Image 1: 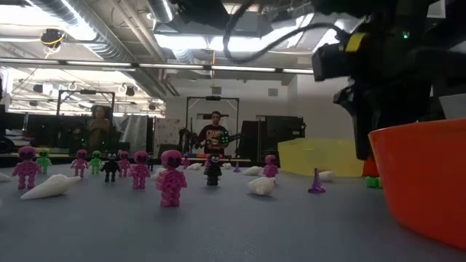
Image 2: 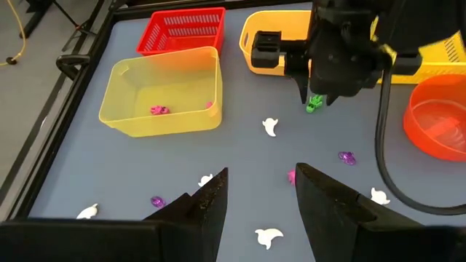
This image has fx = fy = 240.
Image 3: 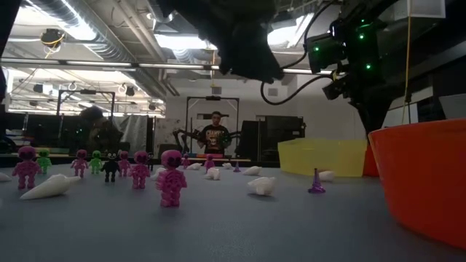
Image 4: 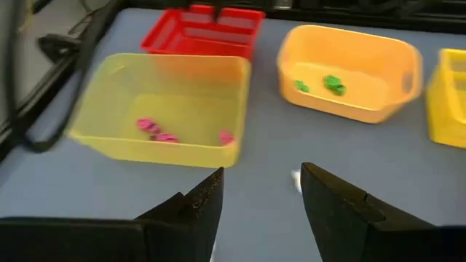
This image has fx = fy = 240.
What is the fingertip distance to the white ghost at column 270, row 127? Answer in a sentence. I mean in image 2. I estimate 25.8 cm.
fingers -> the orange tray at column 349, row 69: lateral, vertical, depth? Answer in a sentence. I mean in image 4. 15.5 cm to the right, 2.7 cm up and 25.3 cm forward to get there.
